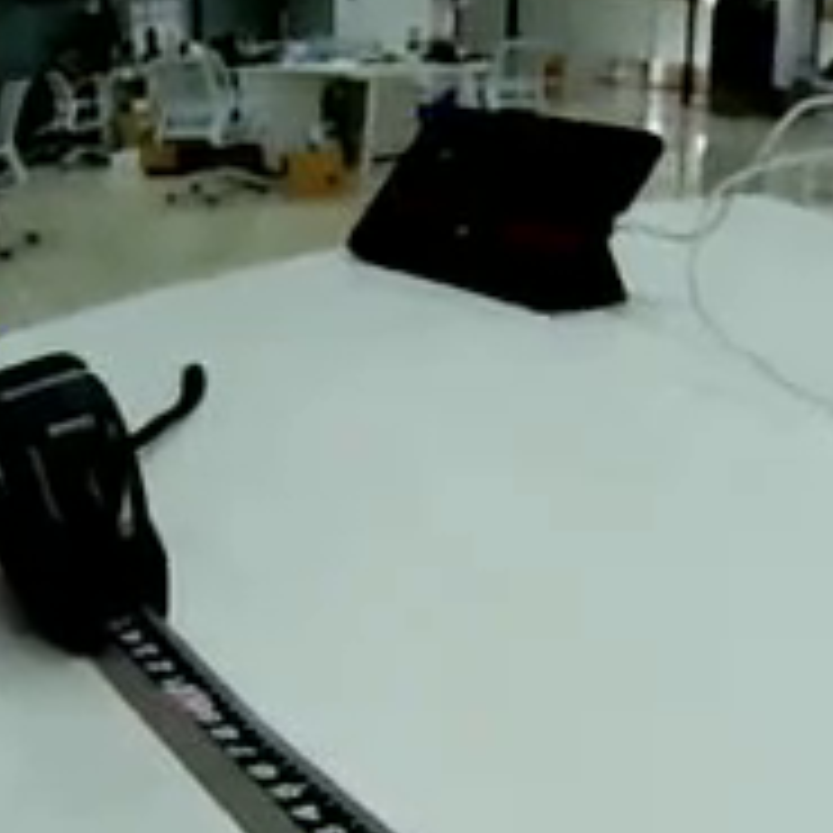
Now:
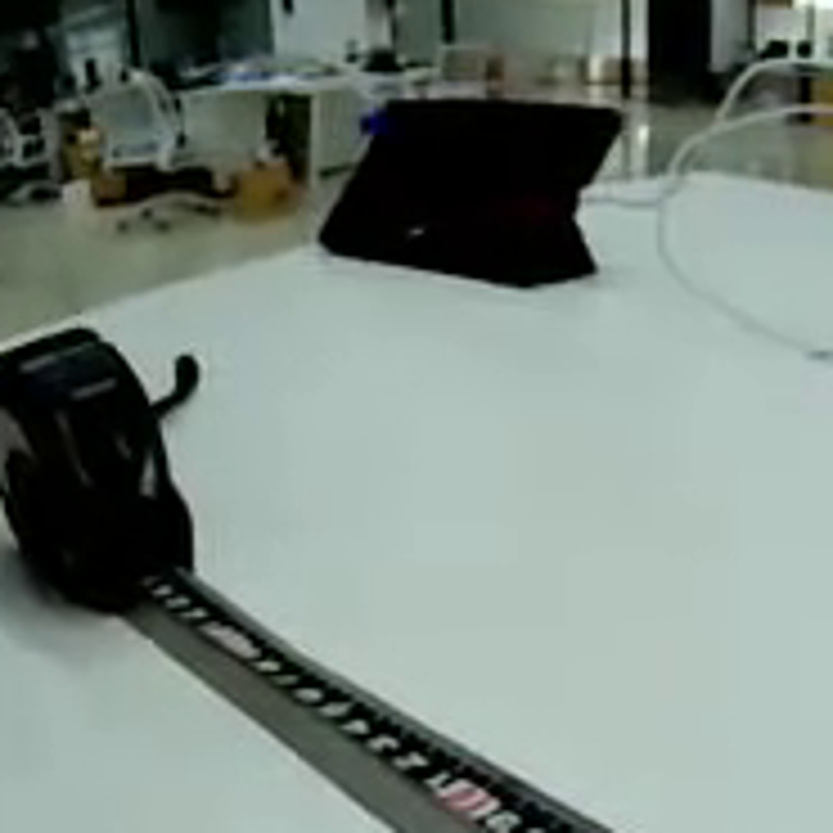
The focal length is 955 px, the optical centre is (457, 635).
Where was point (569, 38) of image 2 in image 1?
[633, 40]
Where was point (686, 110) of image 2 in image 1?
[746, 123]
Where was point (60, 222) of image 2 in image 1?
[108, 189]
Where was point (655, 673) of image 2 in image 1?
[625, 769]
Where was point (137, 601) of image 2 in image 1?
[104, 644]
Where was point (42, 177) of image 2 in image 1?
[94, 143]
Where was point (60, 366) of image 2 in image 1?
[39, 397]
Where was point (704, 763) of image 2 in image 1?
out of view
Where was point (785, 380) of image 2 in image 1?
[806, 438]
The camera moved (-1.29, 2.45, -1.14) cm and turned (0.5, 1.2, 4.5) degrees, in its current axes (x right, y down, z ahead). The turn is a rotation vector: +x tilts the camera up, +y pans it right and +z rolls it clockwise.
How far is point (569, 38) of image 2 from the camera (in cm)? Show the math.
Match in image 1: (633, 40)
Lens distortion: too large to triangulate
Estimated depth ≈ 495.2 cm
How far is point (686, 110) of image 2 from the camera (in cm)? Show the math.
Match in image 1: (746, 123)
Lens distortion: too large to triangulate
Estimated depth ≈ 473.7 cm
